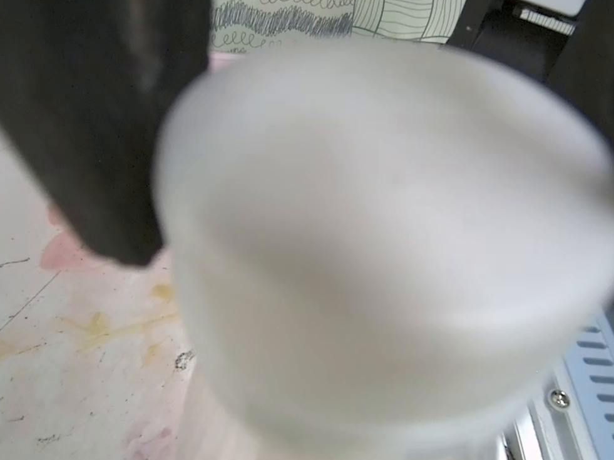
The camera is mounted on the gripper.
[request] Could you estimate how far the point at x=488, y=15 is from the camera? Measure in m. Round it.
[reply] Close to 0.21 meters.
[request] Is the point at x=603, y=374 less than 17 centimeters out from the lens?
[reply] No
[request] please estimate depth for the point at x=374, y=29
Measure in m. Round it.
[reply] The depth is 0.54 meters.
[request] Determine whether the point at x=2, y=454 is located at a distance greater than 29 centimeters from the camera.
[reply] No
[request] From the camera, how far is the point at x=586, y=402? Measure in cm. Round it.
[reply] The camera is 23 centimeters from the point at x=586, y=402.
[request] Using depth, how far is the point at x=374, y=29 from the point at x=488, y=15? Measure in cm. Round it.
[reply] Roughly 36 centimeters in a straight line.
